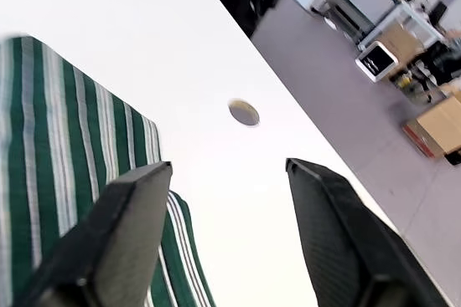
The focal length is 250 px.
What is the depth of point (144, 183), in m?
0.076
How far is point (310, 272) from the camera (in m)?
0.079
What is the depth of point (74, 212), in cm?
16.9
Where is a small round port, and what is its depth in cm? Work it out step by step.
Location: (243, 112)
Endpoints: (227, 104), (259, 120)
Apparent span = √((259 − 227)² + (120 − 104)²) = 36 px
True span ≈ 5.1 cm
Depth = focal length × true span / apparent span = 250 × 5.1 / 36 = 35.4 cm
